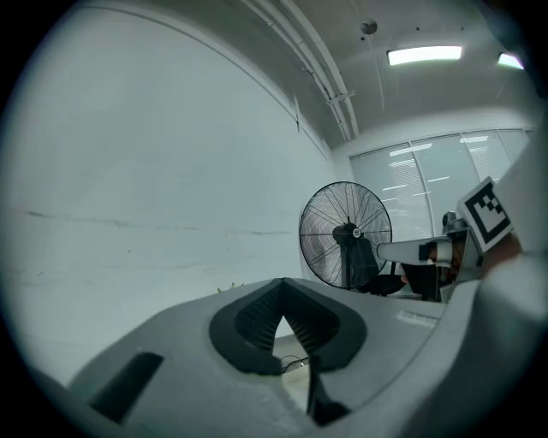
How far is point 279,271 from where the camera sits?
0.625m

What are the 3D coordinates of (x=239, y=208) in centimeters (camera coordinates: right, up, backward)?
(-14.8, 3.6, -49.6)

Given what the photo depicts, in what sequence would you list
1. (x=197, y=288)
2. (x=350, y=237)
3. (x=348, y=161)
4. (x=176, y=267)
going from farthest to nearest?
(x=348, y=161), (x=350, y=237), (x=197, y=288), (x=176, y=267)

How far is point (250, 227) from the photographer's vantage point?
528 millimetres

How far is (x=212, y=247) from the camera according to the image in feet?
1.281

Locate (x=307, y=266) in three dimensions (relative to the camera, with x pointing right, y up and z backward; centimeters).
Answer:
(21.5, -34.2, -85.4)

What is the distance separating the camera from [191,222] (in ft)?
1.142

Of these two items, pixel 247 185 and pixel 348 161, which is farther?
pixel 348 161

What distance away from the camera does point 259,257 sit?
53.8 cm

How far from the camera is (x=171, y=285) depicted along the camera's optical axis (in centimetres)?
27.1

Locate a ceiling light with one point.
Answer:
(423, 54)

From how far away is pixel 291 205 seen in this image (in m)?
0.796

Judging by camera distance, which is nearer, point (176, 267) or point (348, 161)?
point (176, 267)

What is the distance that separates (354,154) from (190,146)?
2444 millimetres

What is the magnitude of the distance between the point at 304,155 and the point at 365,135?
176.2 centimetres

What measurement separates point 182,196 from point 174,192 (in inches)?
1.08

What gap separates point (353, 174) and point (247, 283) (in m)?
2.299

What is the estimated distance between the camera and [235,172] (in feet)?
1.642
